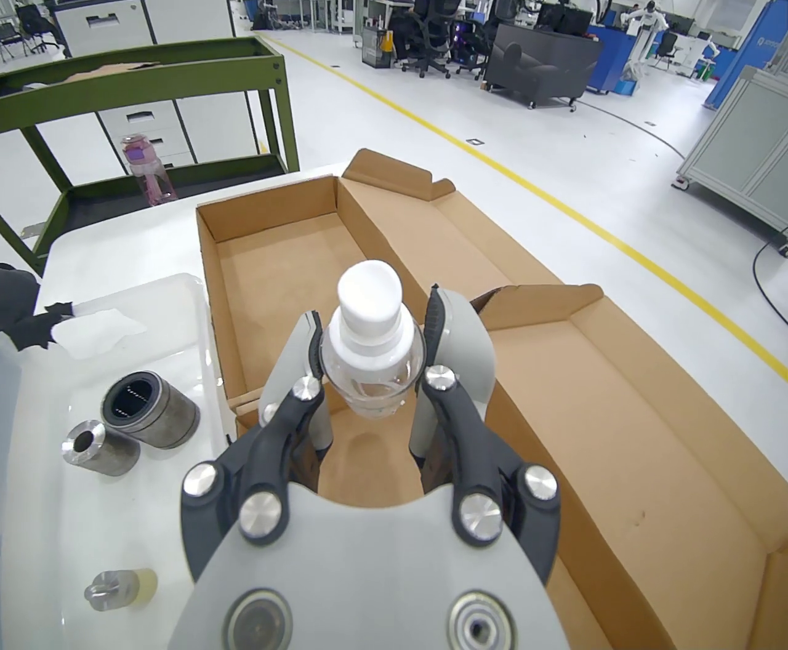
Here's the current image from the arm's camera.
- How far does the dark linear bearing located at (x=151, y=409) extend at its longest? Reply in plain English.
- I make the dark linear bearing located at (x=151, y=409) about 0.082 m.
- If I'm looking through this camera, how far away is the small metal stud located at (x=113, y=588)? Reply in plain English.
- Approximately 0.180 m.
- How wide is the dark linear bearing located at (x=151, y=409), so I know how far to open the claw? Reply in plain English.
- 0.057 m wide.
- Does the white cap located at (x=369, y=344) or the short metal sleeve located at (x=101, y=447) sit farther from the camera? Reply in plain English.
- That would be the short metal sleeve.
